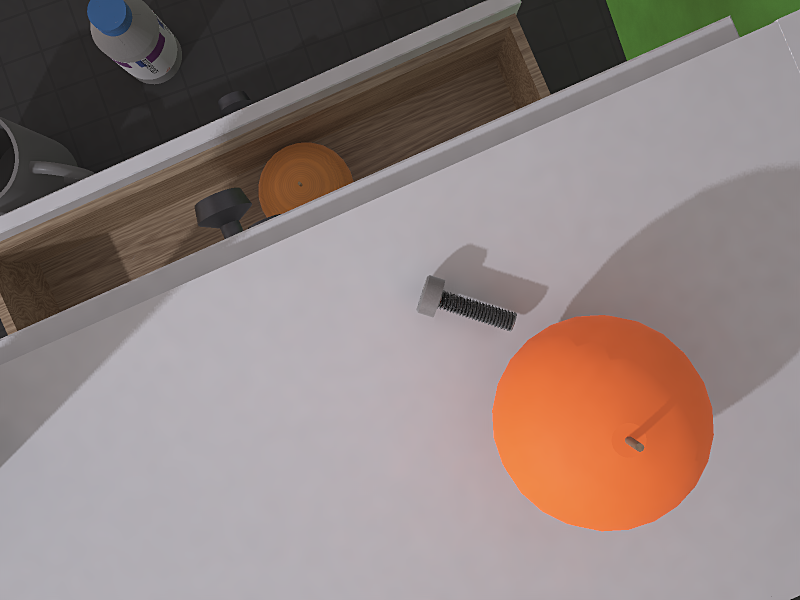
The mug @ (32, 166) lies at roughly five hundred eighty-four millimetres from the camera.
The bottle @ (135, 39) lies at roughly five hundred ninety-one millimetres from the camera.
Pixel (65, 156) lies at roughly six hundred fifty-seven millimetres from the camera.
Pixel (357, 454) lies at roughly two hundred ninety-one millimetres from the camera.
